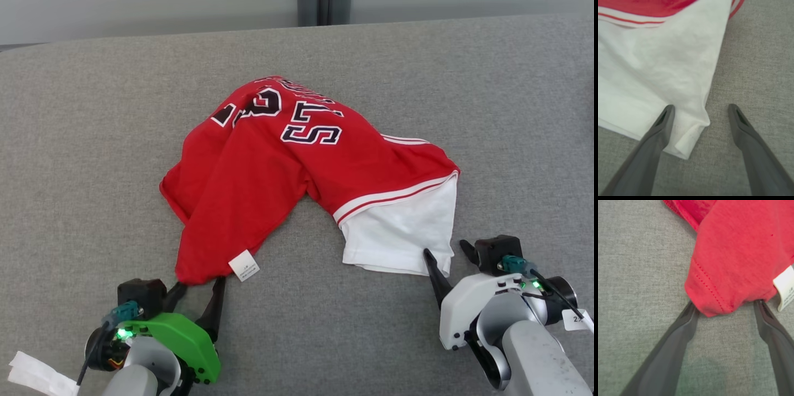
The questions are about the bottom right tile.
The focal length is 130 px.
The distance from the camera to the garment at [750, 254] is 0.083 m.
Of the spot at [779, 347] and the spot at [758, 383], nearest the camera position is the spot at [779, 347].
Relative to the camera, the label at [788, 286] sits at a depth of 0.089 m.
